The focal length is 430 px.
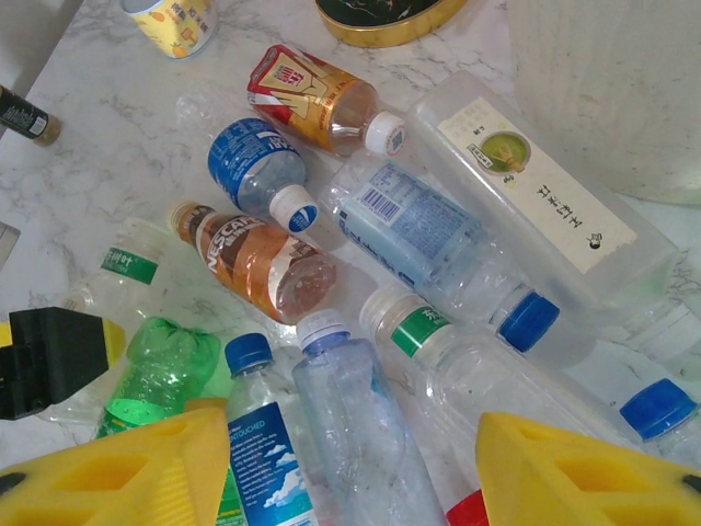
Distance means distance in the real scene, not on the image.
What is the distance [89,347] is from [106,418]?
0.048 metres

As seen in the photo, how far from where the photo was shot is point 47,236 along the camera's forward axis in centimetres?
45.4

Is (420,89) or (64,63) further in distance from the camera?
(64,63)

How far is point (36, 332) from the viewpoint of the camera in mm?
259

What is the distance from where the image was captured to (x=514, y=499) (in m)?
0.074

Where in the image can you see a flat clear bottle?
(548, 186)

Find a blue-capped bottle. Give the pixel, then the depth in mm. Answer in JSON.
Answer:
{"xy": [263, 438], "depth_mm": 249}

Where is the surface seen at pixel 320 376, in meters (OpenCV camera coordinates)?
(-0.018, 0.065, 0.256)

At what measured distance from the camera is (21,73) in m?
0.600

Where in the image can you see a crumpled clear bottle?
(351, 416)

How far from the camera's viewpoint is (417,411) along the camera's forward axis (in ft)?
0.913

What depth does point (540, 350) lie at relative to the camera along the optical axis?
263 millimetres

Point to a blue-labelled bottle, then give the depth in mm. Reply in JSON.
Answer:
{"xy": [252, 164], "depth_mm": 305}

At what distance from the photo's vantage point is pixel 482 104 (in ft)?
0.860

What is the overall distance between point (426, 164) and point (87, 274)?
341 mm

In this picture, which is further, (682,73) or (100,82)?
(100,82)

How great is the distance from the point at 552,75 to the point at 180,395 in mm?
301

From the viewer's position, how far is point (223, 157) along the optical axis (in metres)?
0.316

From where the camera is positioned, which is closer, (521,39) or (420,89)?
(521,39)

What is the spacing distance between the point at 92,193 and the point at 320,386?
0.353 metres

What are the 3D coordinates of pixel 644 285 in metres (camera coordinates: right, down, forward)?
(0.145, 0.009, 0.210)
